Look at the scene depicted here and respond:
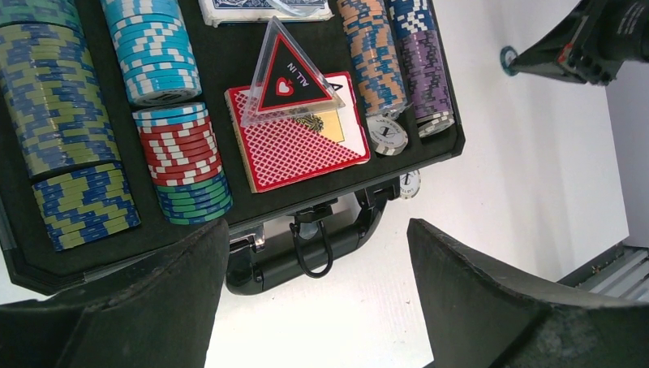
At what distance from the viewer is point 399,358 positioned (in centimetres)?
33.5

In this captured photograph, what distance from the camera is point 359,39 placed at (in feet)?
0.846

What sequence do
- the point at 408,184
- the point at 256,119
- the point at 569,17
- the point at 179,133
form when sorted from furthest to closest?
the point at 569,17
the point at 408,184
the point at 256,119
the point at 179,133

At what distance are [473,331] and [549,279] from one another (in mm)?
481

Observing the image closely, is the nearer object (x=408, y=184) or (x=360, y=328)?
(x=360, y=328)

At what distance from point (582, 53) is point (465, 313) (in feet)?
1.257

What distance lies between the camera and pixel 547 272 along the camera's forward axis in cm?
47.3

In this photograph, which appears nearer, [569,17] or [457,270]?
[457,270]

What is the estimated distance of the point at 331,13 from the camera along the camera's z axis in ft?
0.823

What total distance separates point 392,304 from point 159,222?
0.760ft

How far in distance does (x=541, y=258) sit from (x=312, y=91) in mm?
416

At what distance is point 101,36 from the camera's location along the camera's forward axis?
18.4cm

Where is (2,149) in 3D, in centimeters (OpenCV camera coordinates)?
(-15.1, -1.6, 16.0)

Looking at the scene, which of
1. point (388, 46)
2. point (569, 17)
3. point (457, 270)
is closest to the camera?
point (457, 270)

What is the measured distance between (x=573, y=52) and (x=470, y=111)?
0.363ft

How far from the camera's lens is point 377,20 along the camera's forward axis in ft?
0.843

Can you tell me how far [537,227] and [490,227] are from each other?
101 mm

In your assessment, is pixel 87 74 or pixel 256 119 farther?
pixel 256 119

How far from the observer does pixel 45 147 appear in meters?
0.158

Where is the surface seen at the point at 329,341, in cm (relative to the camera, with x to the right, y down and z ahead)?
(0.5, 13.5, 29.7)

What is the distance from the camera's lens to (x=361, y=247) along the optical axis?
320mm

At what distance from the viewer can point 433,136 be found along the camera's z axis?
12.46 inches

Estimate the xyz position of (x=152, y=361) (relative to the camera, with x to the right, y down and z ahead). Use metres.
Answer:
(-0.040, 0.042, 0.081)
